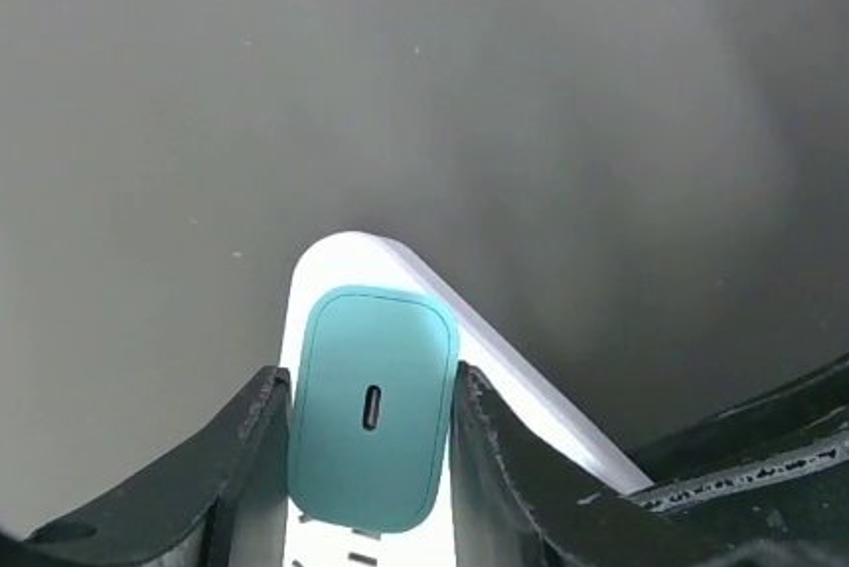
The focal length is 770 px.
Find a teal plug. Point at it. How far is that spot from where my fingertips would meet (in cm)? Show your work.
Where the fingertips would meet: at (370, 387), depth ≈ 14.9 cm
Teal plug: at (380, 346), depth ≈ 13.3 cm
Ahead = object depth − fingertip depth = 13.3 − 14.9 = -1.6 cm
Right of the fingertips ≈ 0.2 cm
Down from the fingertips ≈ -0.9 cm
Total distance = √(ahead² + right² + down²) = √((-1.6)² + 0.2² + (-0.9)²) = 1.8 cm
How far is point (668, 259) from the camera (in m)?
0.20
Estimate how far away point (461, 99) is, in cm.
21.0
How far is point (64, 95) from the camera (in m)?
0.23
